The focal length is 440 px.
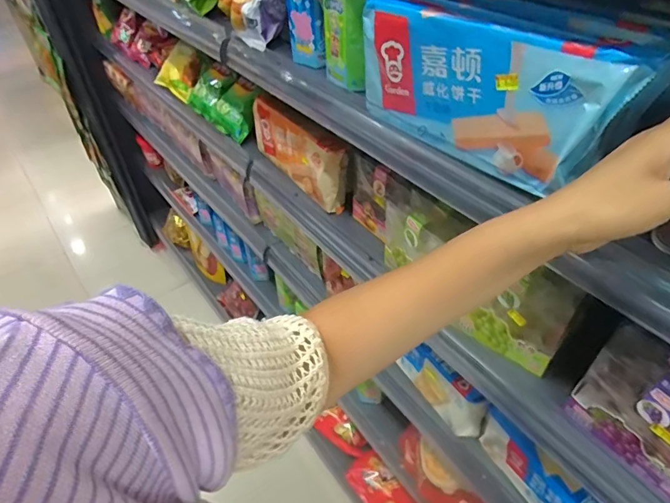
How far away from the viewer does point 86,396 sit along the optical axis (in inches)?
6.30

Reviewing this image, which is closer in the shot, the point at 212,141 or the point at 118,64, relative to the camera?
the point at 212,141

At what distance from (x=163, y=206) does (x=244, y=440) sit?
5.714 ft

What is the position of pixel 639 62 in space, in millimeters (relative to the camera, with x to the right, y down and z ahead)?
(201, -124, 292)

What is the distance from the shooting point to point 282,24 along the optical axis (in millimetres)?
664

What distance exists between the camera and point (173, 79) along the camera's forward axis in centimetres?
104.5

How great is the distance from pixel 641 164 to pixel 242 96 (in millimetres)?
763

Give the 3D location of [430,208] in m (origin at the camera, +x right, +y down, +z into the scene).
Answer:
(0.126, -0.056, 0.582)

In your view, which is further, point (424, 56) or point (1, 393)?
point (424, 56)

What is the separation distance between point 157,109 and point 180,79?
0.28 meters

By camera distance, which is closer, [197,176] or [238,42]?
[238,42]

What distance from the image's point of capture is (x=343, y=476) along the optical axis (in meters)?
1.25

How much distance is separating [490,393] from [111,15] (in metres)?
1.38

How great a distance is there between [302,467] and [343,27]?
3.869 ft

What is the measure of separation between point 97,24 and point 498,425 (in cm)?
151.4

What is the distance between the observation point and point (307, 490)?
1.27 metres

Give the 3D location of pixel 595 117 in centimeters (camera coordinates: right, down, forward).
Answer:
(18.8, -9.6, 32.0)

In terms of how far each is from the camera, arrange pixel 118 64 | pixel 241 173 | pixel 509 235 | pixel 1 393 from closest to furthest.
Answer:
pixel 1 393 < pixel 509 235 < pixel 241 173 < pixel 118 64

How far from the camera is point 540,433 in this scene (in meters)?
0.58

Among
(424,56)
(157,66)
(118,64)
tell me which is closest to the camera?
(424,56)

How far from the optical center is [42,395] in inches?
5.85

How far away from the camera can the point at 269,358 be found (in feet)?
0.93

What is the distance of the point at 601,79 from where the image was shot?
11.88 inches
